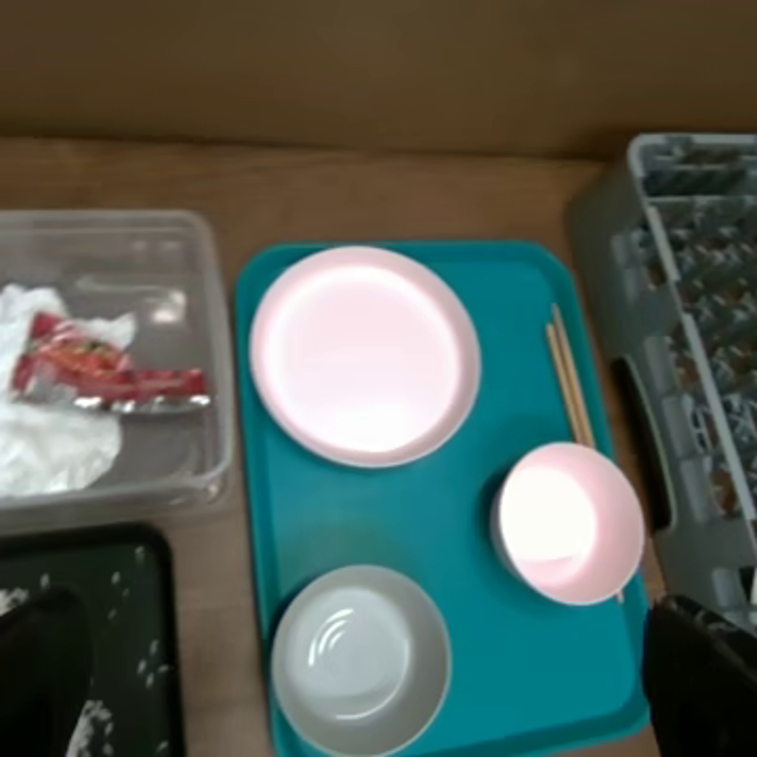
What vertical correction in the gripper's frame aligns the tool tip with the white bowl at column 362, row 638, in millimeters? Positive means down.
+313
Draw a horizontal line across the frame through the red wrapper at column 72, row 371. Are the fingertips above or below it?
below
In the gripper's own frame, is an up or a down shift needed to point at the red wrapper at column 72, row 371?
down
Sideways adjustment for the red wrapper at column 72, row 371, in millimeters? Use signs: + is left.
+211
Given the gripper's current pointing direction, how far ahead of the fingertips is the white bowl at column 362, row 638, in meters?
0.291
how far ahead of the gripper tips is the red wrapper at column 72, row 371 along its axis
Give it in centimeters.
36.2
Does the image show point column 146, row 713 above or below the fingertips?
below
